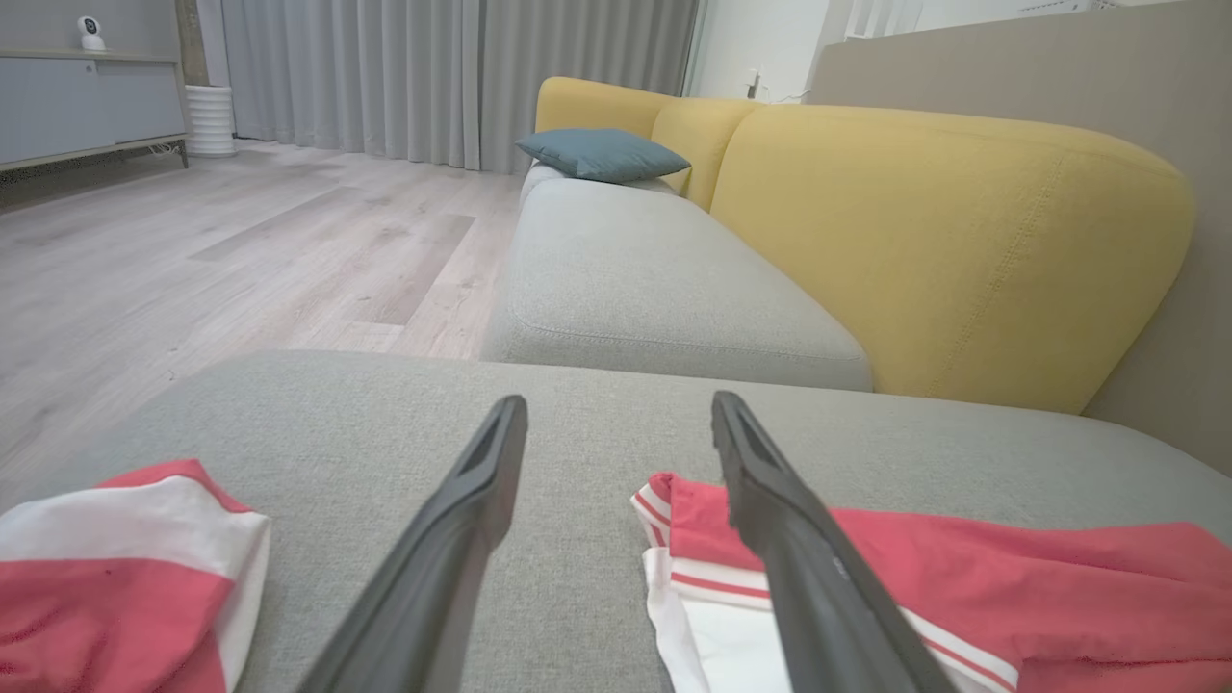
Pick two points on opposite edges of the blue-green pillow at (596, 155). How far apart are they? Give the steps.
True size: about 53.9 cm
Opposite edges: (531, 155), (680, 155)
Size in the image = 680 - 531 = 149 px
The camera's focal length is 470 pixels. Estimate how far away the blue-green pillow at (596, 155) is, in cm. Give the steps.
Distance from the camera = focal length * true size / size in the image = 470 * 53.9 / 149 = 170.0 cm
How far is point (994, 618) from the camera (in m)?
0.21
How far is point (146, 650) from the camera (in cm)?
15.2
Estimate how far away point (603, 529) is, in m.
0.27
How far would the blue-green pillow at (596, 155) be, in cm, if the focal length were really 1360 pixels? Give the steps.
Distance from the camera = focal length * true size / size in the image = 1360 * 53.9 / 149 = 492.0 cm
